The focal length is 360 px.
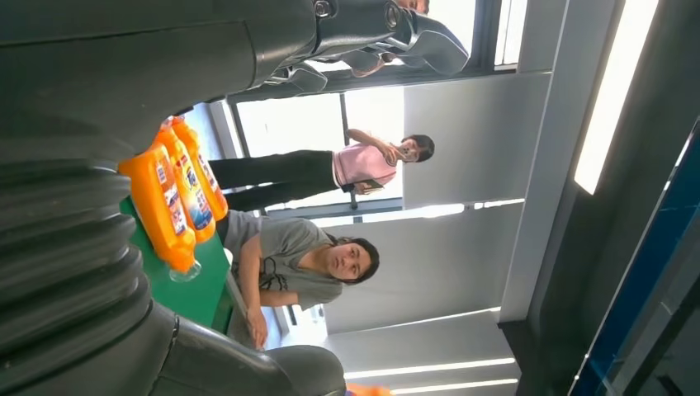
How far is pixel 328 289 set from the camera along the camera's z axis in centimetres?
143.0

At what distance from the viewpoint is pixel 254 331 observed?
1292 millimetres
